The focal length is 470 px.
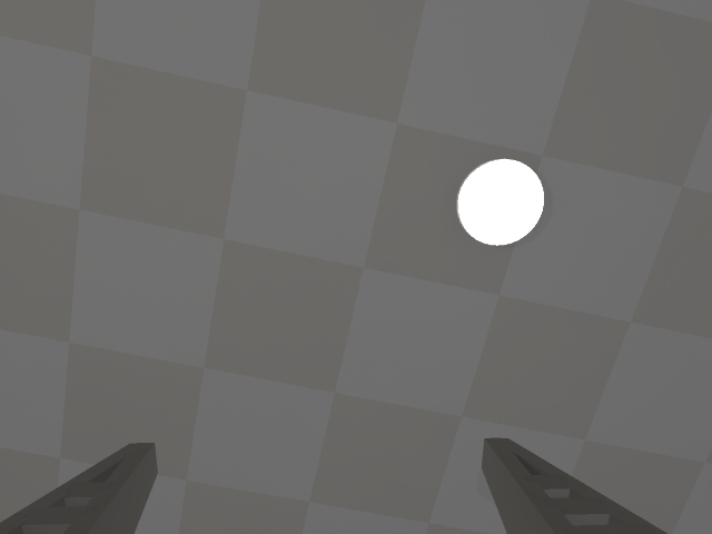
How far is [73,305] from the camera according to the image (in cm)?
13.4

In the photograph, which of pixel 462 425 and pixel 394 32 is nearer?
pixel 394 32

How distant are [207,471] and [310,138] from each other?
0.109 m

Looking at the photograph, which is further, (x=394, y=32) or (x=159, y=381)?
(x=159, y=381)

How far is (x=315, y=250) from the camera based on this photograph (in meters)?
0.134

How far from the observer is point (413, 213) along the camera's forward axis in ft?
0.435

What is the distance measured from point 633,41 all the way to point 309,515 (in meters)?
0.168

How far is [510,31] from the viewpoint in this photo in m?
0.122

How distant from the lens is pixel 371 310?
0.139 meters

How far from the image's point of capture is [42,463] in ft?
0.481

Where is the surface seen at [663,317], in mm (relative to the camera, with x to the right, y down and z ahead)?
(91, 15, 144)

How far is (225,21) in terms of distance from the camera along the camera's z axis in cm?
11.8

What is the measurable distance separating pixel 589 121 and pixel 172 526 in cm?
17.8

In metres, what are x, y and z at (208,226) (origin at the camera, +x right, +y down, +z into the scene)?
(-0.042, -0.011, 0.131)

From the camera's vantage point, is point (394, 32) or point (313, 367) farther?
point (313, 367)

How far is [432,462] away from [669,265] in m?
0.092

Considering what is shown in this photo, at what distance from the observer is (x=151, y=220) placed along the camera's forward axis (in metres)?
0.130
